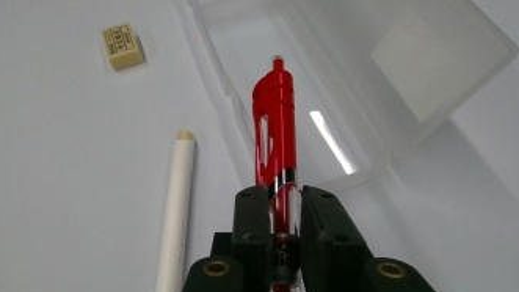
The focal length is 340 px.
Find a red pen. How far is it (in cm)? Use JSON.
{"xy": [273, 126], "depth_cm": 10.1}
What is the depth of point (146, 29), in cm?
27.1
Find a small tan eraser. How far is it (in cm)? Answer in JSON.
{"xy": [123, 46], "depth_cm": 24.5}
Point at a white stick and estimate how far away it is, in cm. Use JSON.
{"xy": [176, 212], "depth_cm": 18.8}
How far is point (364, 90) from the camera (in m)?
0.207
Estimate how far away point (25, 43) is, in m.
0.269
